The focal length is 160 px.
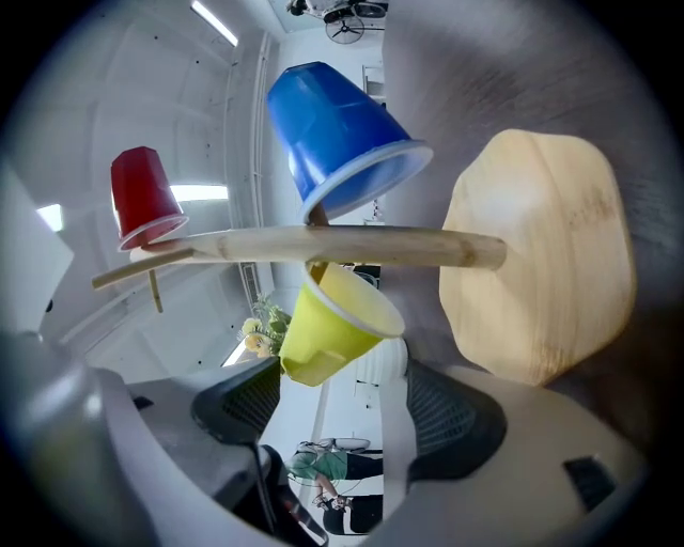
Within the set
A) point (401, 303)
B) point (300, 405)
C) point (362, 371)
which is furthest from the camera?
point (300, 405)

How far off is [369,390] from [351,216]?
3817 millimetres

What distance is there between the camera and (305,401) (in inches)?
114.54

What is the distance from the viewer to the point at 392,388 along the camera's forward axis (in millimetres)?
309

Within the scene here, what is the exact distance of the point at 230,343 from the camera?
2.896 meters

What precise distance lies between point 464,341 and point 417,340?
4.85 inches

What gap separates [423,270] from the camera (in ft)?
0.698

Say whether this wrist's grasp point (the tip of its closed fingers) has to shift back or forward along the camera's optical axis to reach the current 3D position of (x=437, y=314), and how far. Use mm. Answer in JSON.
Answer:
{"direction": "forward", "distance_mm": 61}

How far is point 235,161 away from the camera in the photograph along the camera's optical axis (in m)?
2.587

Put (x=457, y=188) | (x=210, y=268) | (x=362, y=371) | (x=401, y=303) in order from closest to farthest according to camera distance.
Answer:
(x=457, y=188), (x=362, y=371), (x=401, y=303), (x=210, y=268)

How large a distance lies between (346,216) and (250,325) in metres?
3.060

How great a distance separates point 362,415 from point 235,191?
5.328m

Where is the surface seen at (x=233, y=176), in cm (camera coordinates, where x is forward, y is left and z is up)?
(264.2, 223.2, 213.0)

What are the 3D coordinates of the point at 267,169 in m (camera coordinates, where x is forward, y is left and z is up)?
(2.777, 1.518, 2.273)

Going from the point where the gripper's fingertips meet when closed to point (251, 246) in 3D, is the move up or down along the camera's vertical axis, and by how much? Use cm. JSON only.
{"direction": "up", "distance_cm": 7.2}

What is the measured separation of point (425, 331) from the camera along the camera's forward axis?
0.194m

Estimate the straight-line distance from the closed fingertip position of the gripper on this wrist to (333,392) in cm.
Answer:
394.2

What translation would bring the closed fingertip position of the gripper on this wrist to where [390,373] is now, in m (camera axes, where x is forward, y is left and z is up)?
(0.142, -0.091, -0.107)

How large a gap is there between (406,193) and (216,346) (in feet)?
12.099

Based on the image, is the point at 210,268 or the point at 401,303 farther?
the point at 210,268

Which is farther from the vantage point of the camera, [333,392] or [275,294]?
[275,294]

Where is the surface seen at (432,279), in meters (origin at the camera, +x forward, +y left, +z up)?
(0.186, -0.113, 0.000)

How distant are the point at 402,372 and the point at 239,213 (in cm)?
393.0

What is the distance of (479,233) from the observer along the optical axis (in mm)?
91

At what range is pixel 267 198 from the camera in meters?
3.032

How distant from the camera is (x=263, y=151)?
8.593ft
